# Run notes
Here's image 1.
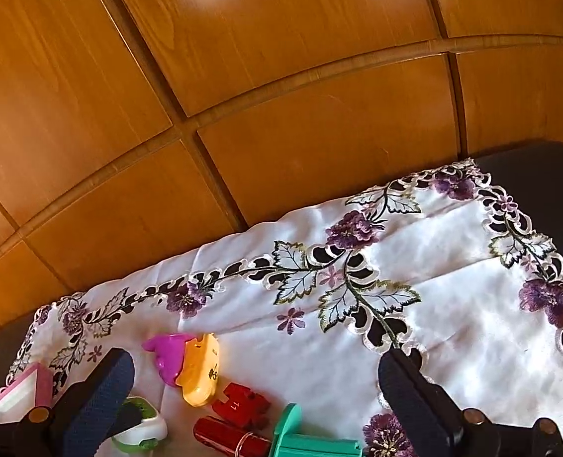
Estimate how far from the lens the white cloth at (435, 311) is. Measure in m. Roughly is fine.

About 0.23 meters from the camera.

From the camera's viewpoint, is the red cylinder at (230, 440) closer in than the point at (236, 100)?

Yep.

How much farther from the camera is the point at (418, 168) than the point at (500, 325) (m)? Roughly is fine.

Approximately 0.25 meters.

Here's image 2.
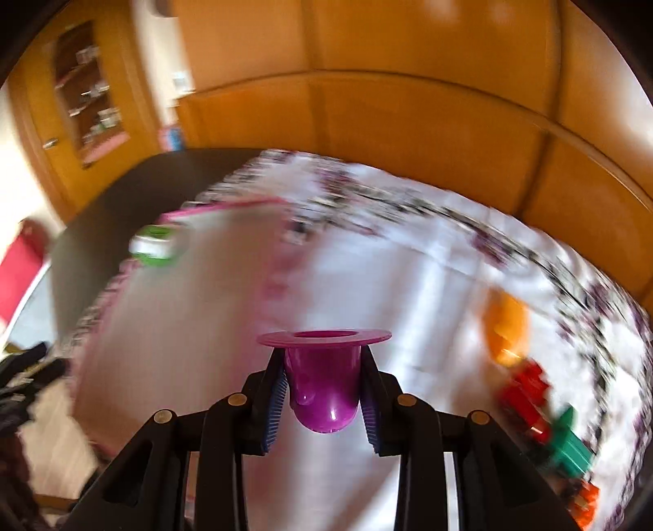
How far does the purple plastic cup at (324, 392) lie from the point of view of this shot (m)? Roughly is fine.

Depth: 0.09 meters.

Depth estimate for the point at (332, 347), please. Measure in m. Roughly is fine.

Close to 0.09 meters.

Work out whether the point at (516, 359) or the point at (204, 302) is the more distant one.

The point at (204, 302) lies farther out.

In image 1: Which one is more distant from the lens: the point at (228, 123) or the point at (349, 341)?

Farther: the point at (228, 123)

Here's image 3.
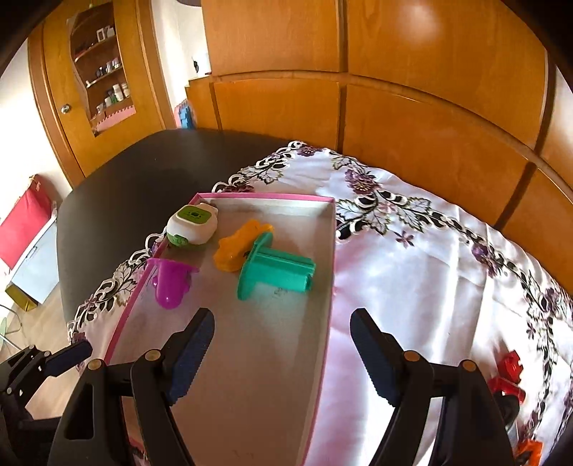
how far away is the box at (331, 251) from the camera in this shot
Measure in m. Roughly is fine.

0.21 meters from the camera.

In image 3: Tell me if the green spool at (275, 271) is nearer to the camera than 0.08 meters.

Nope.

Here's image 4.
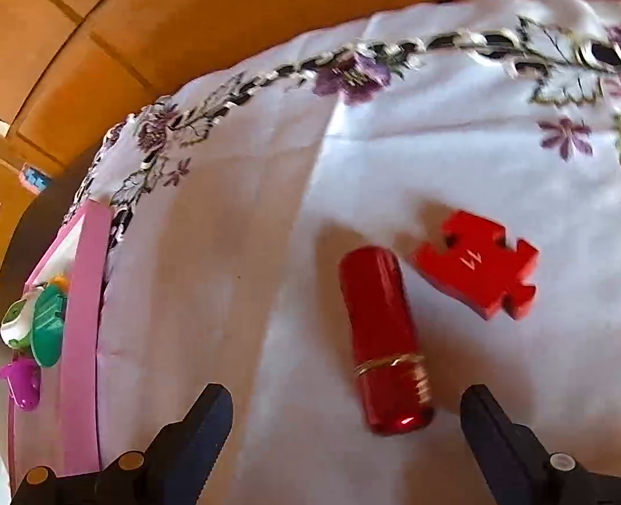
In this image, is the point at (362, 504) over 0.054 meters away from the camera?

Yep.

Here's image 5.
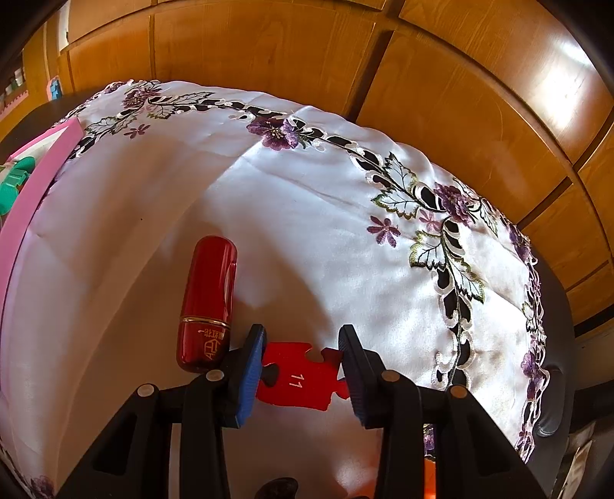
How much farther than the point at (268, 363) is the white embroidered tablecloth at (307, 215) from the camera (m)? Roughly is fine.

0.06 meters, approximately.

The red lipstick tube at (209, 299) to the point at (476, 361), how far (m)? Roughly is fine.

Straight line: 0.20 meters.

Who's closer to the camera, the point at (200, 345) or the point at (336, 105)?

The point at (200, 345) is closest.

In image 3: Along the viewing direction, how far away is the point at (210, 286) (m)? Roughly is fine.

It's about 0.22 meters away.

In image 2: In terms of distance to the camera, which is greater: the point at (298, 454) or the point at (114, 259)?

Probably the point at (114, 259).

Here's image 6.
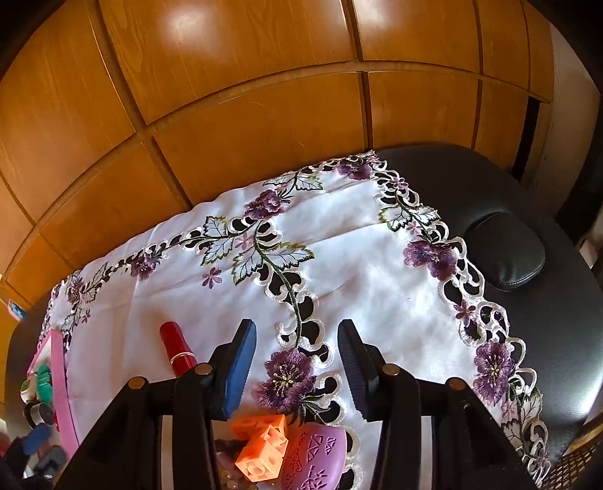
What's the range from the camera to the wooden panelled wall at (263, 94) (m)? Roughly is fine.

I'd estimate 0.30 meters.

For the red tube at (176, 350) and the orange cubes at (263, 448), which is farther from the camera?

The red tube is the more distant one.

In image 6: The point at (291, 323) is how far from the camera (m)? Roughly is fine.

Roughly 0.21 meters.

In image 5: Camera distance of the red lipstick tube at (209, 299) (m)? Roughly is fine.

0.10 meters, roughly.

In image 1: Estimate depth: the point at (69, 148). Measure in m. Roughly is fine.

Somewhere near 0.36 meters.

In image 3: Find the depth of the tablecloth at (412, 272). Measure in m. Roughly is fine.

About 0.21 meters from the camera.

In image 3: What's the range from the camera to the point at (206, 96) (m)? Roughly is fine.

Roughly 0.52 meters from the viewpoint.

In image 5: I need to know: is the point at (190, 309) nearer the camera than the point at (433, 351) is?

Yep.

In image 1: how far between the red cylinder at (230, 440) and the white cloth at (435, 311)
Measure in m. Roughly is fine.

About 0.19 meters apart.

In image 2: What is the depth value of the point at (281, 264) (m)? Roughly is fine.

It's roughly 0.26 meters from the lens.

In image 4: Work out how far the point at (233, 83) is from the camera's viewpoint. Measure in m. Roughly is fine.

The point at (233, 83) sits about 0.30 meters away.

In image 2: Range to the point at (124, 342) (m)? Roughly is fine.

Roughly 0.21 meters from the viewpoint.

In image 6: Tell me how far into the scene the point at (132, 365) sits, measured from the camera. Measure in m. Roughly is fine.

0.20 meters from the camera.

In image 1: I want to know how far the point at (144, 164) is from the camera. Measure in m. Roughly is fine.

0.40 meters, roughly.

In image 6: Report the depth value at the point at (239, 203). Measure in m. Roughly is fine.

Approximately 0.33 meters.

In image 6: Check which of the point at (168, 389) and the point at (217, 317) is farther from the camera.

The point at (217, 317), by depth.

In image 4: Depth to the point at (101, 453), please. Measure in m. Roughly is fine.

I'd estimate 0.18 meters.

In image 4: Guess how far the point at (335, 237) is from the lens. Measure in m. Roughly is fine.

Looks like 0.17 meters.

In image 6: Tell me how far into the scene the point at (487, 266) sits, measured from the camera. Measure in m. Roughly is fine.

Roughly 0.19 meters from the viewpoint.

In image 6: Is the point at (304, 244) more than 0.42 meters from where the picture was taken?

Nope.

